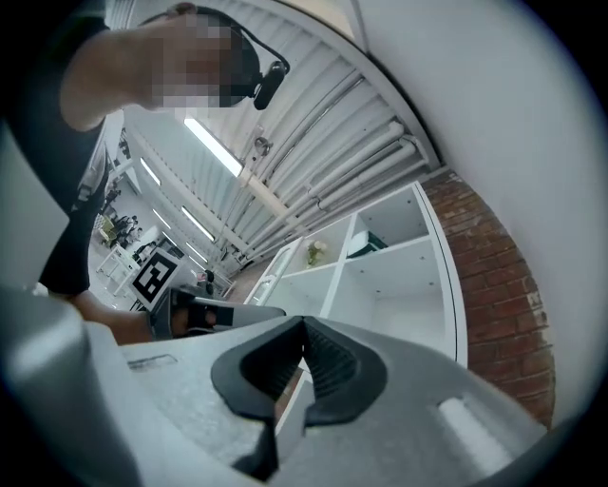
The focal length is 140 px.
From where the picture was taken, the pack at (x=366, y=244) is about 389 millimetres away.
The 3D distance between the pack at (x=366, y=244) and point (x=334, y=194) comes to 1034 millimetres.
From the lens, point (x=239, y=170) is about 1559 millimetres away.
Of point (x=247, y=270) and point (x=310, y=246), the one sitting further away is point (x=247, y=270).
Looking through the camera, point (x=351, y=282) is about 446 millimetres away.
